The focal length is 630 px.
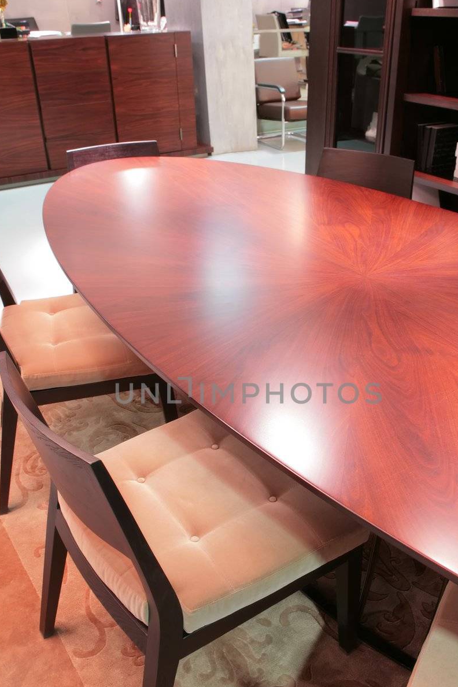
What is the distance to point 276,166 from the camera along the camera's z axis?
560 cm

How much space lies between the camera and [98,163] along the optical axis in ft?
9.02

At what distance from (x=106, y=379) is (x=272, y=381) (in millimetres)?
774

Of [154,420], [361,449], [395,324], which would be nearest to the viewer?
[361,449]

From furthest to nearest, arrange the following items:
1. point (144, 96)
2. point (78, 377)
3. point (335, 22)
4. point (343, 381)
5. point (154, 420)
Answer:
point (144, 96)
point (335, 22)
point (154, 420)
point (78, 377)
point (343, 381)

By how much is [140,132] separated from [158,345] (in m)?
4.99

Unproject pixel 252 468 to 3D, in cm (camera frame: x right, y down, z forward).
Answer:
(5, 25, 126)

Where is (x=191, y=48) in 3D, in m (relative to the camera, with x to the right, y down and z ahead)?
(-0.33, -2.59, 5.80)

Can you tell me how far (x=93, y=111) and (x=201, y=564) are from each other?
16.9 ft

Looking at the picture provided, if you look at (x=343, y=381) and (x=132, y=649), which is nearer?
(x=343, y=381)

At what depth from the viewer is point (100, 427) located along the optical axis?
89.0 inches

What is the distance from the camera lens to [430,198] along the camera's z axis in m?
3.25

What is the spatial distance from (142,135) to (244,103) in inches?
41.9

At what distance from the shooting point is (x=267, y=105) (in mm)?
6487

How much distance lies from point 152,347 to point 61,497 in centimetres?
33

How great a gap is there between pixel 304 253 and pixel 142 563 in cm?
100

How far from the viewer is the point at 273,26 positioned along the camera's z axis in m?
7.90

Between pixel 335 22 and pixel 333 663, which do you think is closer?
pixel 333 663

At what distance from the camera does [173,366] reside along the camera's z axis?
116 centimetres

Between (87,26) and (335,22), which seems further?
(87,26)

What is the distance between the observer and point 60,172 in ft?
18.3

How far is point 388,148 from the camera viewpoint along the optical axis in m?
3.28

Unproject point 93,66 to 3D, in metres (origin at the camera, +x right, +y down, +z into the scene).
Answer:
(-1.10, -2.26, 5.42)
